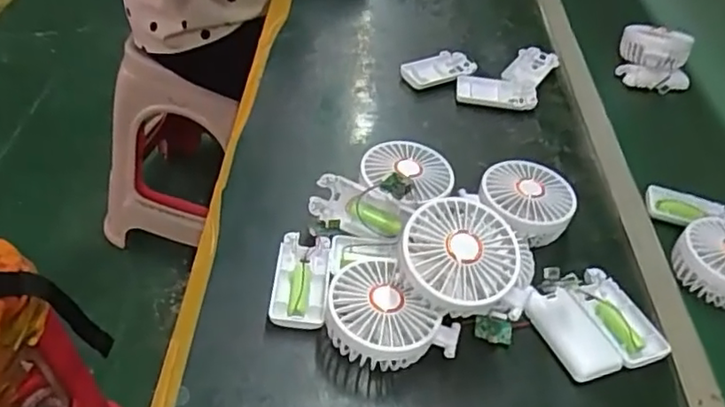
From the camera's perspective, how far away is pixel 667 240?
644 mm

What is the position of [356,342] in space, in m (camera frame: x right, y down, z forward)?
(-0.005, 0.102, 0.446)

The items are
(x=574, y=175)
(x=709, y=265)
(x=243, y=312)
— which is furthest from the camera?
(x=574, y=175)

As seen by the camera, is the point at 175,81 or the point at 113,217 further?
the point at 113,217

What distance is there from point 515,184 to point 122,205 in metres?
0.977

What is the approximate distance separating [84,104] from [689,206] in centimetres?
138.4

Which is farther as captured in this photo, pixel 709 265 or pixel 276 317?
pixel 709 265

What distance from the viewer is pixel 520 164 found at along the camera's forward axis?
62.0cm

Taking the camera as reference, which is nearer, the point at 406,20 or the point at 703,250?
the point at 703,250

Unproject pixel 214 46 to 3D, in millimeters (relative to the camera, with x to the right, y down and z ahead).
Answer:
(-246, -259, 1020)

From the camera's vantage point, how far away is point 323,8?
896mm

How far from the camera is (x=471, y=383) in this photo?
48.2 cm

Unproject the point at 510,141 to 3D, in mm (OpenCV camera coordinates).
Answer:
(167, -70, 715)

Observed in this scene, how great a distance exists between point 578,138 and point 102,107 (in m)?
1.208

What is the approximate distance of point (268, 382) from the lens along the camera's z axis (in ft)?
1.490

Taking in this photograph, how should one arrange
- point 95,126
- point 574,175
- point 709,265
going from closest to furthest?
point 709,265, point 574,175, point 95,126

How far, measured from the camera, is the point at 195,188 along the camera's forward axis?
1.512 metres

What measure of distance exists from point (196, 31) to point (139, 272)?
612 mm

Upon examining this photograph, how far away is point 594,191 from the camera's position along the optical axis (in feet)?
2.145

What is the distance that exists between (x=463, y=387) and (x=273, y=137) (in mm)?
341

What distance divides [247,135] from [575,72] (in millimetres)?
752

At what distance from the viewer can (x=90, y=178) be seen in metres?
1.551

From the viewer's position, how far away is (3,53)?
5.369 ft
